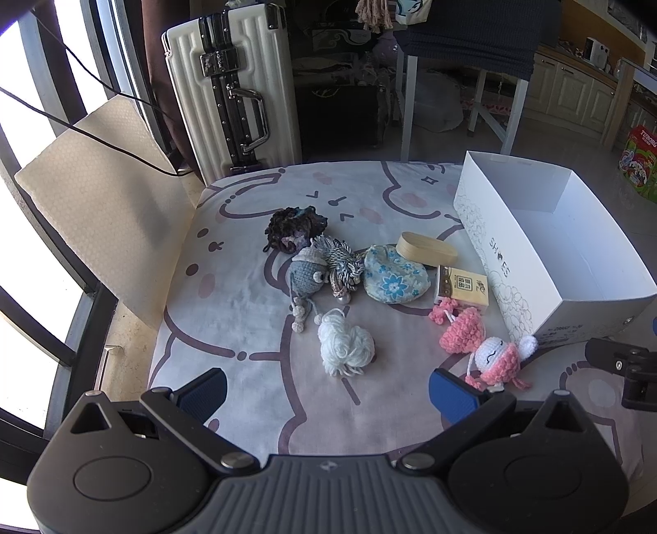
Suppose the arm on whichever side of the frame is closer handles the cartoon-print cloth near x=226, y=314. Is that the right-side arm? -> No
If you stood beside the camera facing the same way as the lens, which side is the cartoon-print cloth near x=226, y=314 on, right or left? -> Left
